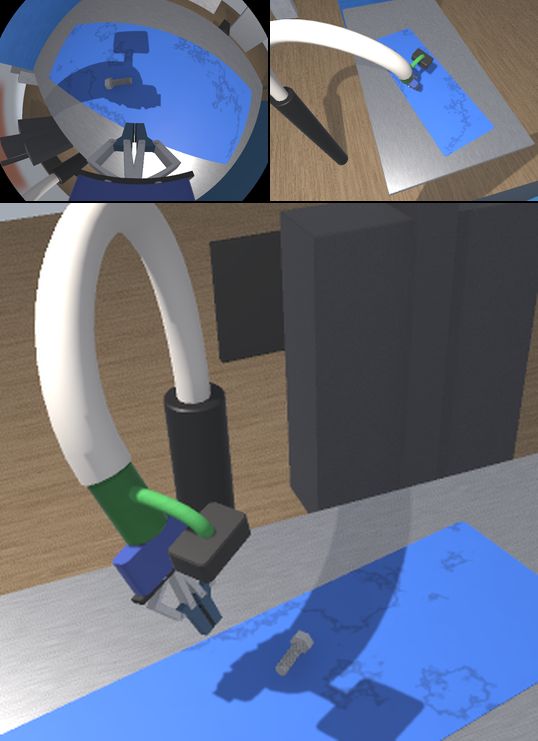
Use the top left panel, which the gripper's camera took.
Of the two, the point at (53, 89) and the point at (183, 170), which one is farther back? The point at (53, 89)
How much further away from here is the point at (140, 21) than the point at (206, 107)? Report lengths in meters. About 0.029 meters
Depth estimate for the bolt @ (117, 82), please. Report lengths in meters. About 0.154 meters
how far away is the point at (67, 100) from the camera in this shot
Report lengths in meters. About 0.197 meters
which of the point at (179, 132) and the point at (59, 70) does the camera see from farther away The point at (59, 70)
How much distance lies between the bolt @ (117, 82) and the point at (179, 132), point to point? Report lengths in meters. About 0.142 meters
